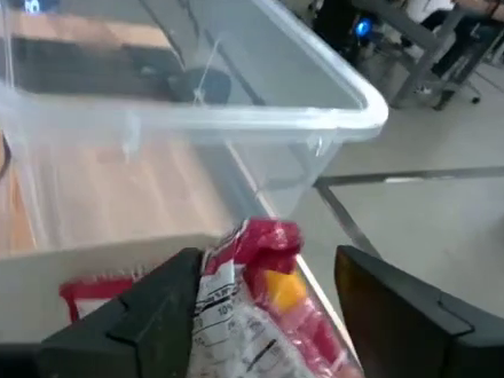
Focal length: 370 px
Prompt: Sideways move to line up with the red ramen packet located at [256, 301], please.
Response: 0.006 meters to the left

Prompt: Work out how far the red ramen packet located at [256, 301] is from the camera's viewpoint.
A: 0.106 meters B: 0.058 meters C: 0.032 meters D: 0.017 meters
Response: A: 0.106 meters

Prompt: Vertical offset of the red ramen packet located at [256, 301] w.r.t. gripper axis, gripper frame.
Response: 0.008 meters down

